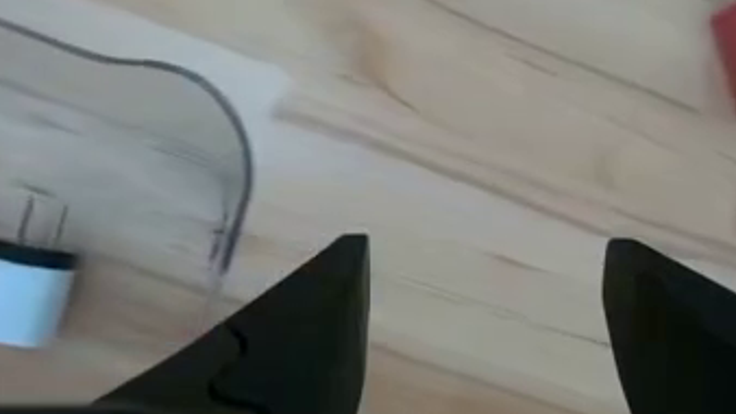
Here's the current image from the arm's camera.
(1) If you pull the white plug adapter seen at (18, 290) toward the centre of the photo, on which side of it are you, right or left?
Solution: Right.
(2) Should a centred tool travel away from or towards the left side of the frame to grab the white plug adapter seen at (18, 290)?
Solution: Towards.
